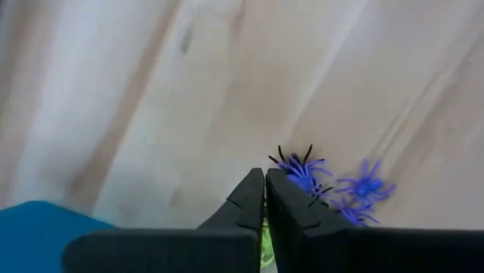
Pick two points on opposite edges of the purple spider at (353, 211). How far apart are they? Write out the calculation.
Actual span ≈ 3.1 cm
Edges: (332, 203), (378, 222)
Span in pixels = sqrt((378 - 332)^2 + (222 - 203)^2) = 50 px
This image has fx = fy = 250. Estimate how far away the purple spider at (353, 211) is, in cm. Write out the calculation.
Depth = focal length * actual span / span in pixels = 250 * 3.1 / 50 = 15.5 cm
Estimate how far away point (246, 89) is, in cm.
14.0
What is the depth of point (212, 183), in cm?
15.3
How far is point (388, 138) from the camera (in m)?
0.139
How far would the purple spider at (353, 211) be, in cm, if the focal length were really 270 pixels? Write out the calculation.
Depth = focal length * actual span / span in pixels = 270 * 3.1 / 50 = 16.7 cm
